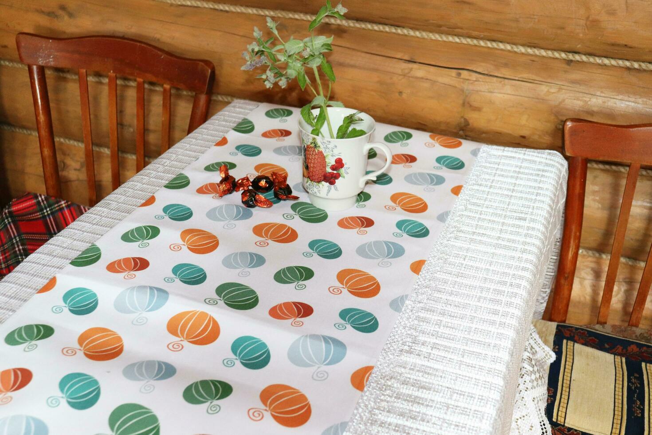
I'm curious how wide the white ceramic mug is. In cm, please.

9.7 cm

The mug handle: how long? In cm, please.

5.9 cm

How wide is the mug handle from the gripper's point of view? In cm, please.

3.4 cm

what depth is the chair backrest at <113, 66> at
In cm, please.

137.9 cm

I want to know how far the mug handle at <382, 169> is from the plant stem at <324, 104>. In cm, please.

10.5 cm

